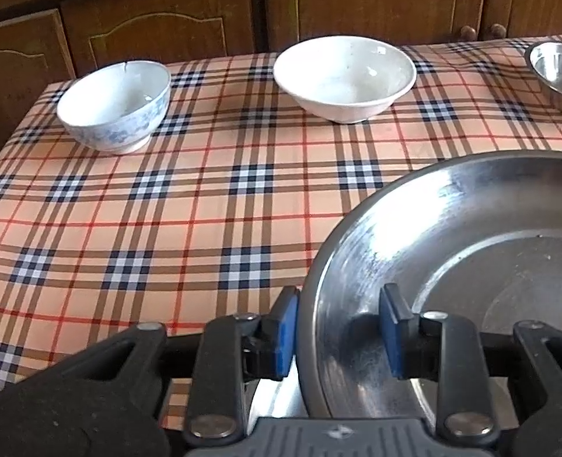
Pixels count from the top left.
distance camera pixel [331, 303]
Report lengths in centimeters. I'd say 15.5 centimeters.
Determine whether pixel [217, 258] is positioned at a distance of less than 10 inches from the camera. Nope
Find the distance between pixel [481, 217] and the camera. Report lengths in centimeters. 19.3 centimeters, roughly.
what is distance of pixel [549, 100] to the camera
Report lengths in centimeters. Approximately 45.4 centimeters.
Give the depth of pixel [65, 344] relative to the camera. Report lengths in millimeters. The camera is 307 millimeters from pixel [65, 344].
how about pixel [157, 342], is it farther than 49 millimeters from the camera Yep
